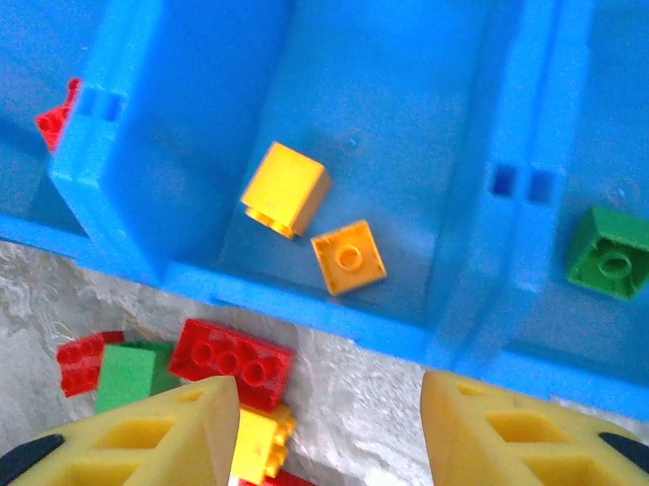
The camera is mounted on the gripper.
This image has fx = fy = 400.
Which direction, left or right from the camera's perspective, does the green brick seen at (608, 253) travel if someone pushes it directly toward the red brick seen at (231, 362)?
Left
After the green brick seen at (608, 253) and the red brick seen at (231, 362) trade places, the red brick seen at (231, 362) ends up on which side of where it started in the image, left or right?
Right
